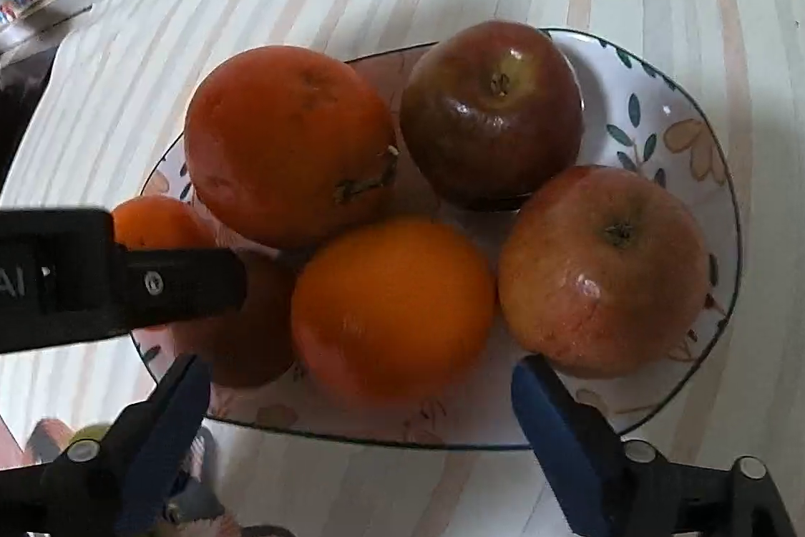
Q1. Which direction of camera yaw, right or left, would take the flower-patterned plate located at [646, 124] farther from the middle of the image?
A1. left

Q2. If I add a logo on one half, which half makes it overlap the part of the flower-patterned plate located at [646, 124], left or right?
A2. right

